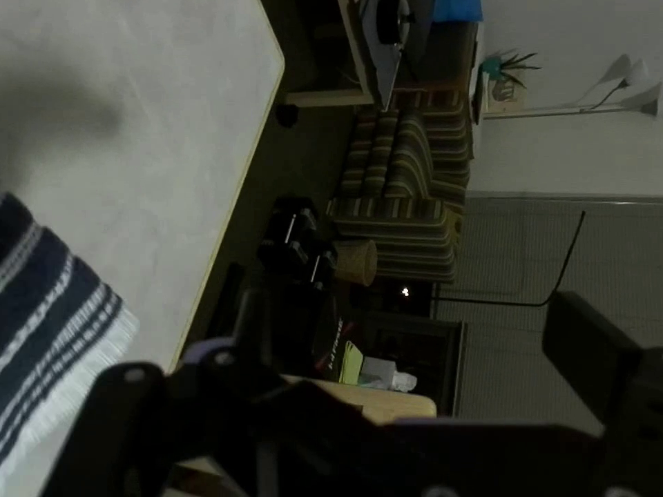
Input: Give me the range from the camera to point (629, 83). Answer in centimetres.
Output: 352.3
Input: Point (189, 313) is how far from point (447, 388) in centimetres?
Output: 329.3
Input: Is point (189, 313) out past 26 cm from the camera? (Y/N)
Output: Y.
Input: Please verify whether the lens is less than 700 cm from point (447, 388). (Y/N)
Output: Y.
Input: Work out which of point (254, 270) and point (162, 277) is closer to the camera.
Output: point (162, 277)
